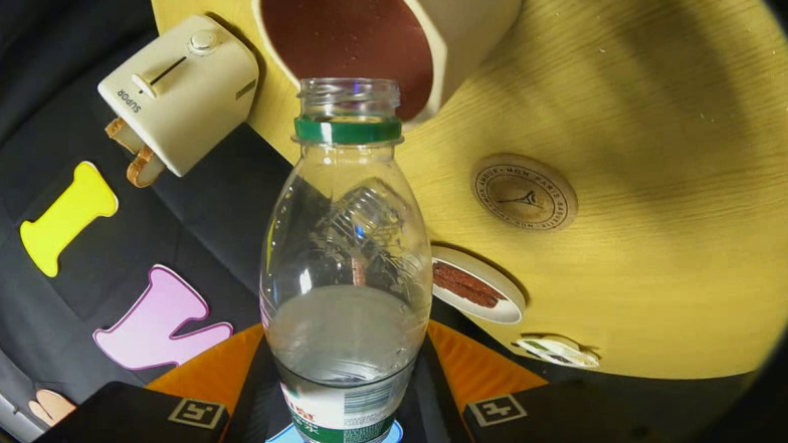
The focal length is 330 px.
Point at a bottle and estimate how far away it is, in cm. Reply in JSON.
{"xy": [348, 246], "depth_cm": 8.7}
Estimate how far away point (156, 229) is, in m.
0.557
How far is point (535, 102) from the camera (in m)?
0.167
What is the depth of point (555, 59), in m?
0.132
